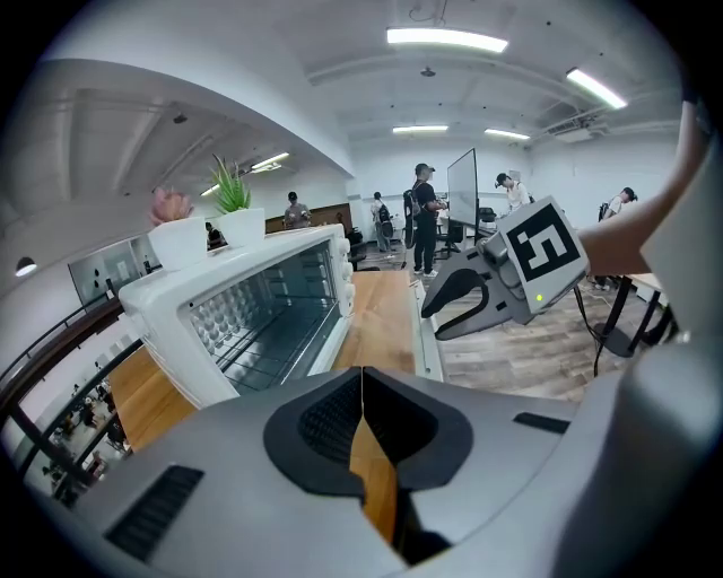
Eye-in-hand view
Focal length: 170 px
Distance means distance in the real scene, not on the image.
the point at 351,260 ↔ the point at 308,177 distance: 464.6 centimeters
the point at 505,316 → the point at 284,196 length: 592.3 centimeters
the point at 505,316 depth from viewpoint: 14.4 centimeters
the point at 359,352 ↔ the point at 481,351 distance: 130.0 centimeters
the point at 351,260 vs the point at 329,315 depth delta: 97.1 centimeters
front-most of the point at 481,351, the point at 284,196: the point at 481,351
